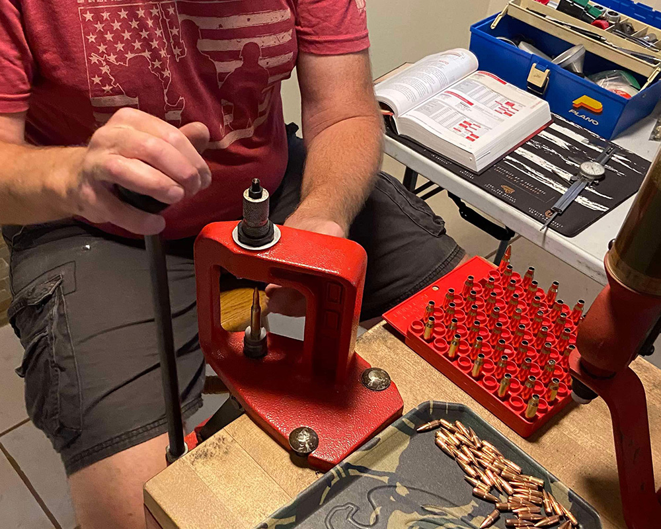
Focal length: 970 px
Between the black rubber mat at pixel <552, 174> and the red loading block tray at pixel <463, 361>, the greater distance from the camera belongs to the black rubber mat.
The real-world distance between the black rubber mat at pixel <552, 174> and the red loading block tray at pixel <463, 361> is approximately 38.2 cm.
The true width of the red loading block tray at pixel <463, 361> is 12.1 cm.
